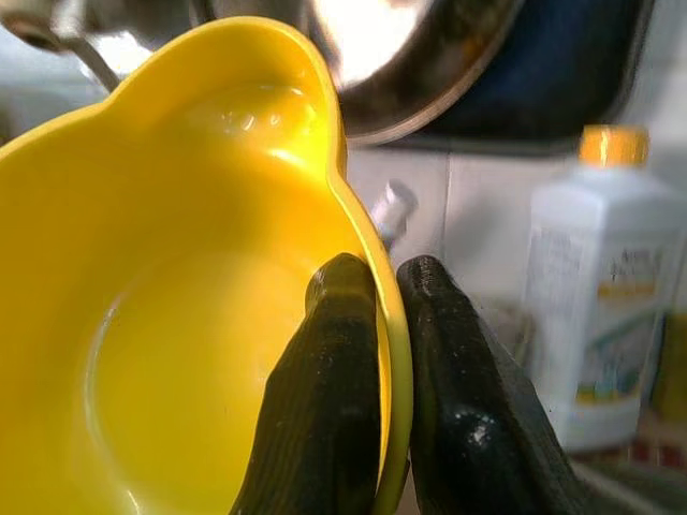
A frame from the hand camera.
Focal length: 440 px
> is the spot at pixel (174, 63) nearer to camera compared to the spot at pixel (573, 186)
Reply YES or NO.
YES.
> is the spot at pixel (360, 325) nearer to camera compared to the spot at pixel (106, 352)
Reply YES or NO.
YES.
> In this photo, does the spot at pixel (523, 46) lie less than 23 cm from the point the shot was taken from? Reply YES or NO.
NO.
> From the viewpoint of this shot, is the spot at pixel (412, 70) under 80 cm away? Reply YES or NO.
YES.
